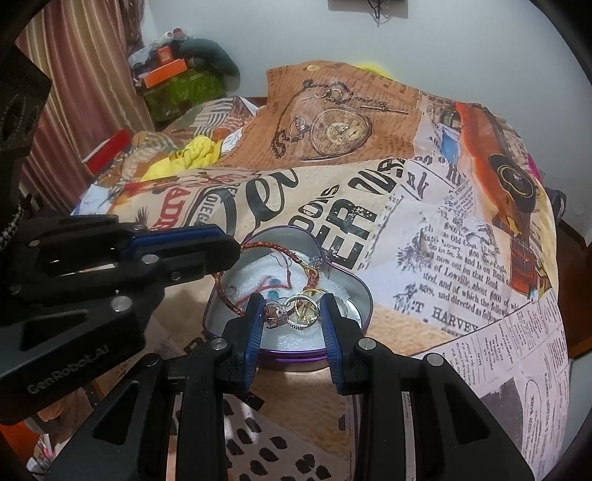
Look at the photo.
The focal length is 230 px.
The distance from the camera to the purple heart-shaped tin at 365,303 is 13 cm.
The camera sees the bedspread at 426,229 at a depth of 18 cm.
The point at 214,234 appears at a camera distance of 11 cm.
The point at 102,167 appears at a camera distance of 73 cm.
